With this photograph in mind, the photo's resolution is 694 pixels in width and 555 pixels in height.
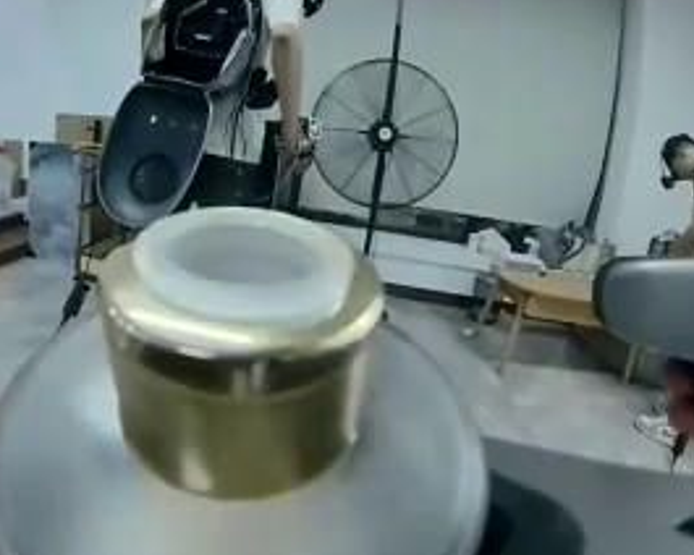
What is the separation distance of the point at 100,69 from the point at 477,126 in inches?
106.26

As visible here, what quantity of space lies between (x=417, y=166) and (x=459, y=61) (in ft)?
3.561

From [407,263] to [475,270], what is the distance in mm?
486

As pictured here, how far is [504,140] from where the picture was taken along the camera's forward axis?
277.9 cm

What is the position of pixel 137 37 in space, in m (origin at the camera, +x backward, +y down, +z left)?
(-2.132, -1.659, 1.336)

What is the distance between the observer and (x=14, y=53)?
200.2 cm

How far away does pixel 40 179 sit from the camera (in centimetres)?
186.3

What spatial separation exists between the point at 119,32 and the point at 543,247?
11.090ft

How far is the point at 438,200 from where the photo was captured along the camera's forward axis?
284.6 cm

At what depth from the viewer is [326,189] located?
9.039 ft

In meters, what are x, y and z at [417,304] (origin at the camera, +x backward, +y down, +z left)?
(-2.773, 0.185, -0.475)

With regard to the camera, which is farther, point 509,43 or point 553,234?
point 553,234

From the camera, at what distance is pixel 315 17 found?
238.9 centimetres

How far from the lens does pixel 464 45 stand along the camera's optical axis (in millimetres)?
2550

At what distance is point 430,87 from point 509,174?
3.763 ft

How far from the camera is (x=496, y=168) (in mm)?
2831

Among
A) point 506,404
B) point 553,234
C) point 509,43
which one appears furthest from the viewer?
point 553,234

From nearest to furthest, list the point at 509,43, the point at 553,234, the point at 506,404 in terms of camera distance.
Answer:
the point at 506,404, the point at 509,43, the point at 553,234

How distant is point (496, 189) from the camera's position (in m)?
2.876

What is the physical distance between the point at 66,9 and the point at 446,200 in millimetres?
3111

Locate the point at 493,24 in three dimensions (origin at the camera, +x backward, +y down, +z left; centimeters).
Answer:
(-251.9, -168.7, -111.6)

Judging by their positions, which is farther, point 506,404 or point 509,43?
point 509,43
